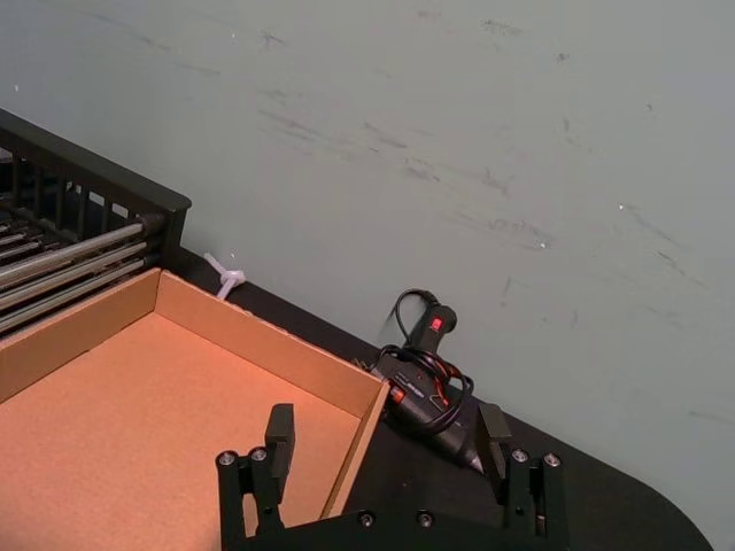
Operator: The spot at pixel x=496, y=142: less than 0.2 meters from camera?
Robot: No
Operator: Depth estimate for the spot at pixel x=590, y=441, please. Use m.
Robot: The camera sees the spot at pixel x=590, y=441 at a depth of 0.411 meters.
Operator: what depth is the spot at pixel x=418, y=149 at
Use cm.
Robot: The z-distance from the camera to the spot at pixel x=418, y=149 is 37.2 centimeters.
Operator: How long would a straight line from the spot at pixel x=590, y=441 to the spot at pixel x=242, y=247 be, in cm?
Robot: From the spot at pixel x=590, y=441 to the spot at pixel x=242, y=247 it is 37.9 centimeters.
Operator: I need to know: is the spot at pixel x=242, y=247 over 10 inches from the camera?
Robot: Yes
